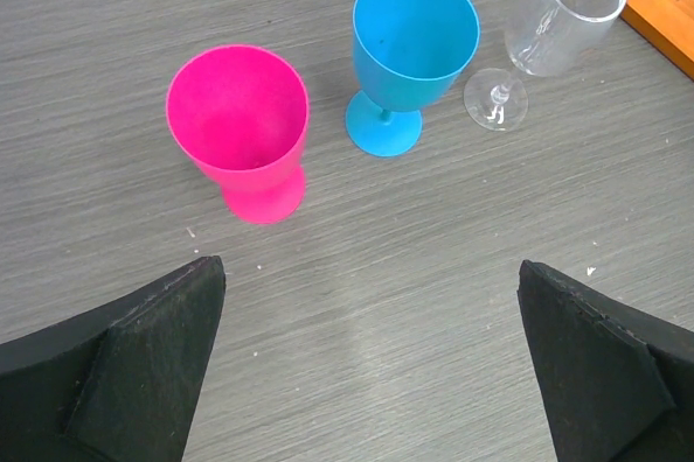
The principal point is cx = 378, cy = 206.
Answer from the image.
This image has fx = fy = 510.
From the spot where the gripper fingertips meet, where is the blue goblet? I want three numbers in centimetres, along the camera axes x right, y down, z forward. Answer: 3.0, -16.1, 23.0
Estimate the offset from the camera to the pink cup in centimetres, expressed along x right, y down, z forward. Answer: -10.0, -7.8, 35.9
